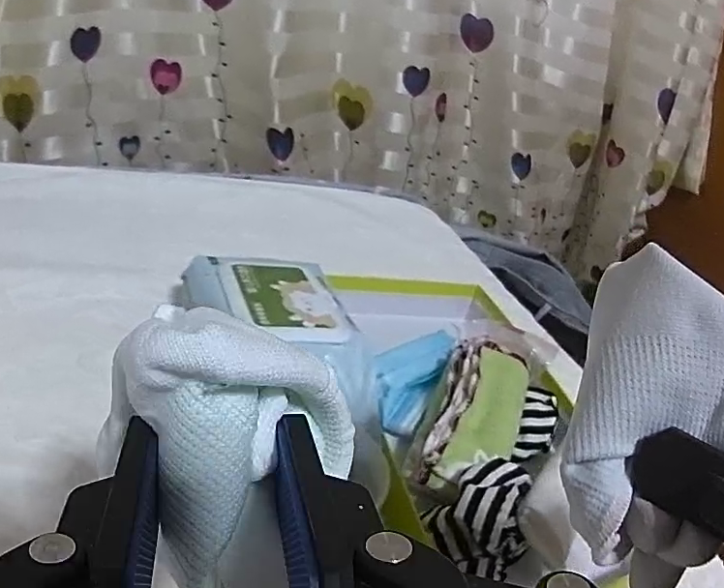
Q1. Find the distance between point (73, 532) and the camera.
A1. 7.6 cm

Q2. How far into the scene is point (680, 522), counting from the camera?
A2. 13.3 cm

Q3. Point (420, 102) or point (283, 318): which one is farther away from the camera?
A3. Point (420, 102)

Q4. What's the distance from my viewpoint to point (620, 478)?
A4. 14.0 cm

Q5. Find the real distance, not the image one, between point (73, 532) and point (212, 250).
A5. 43.8 cm

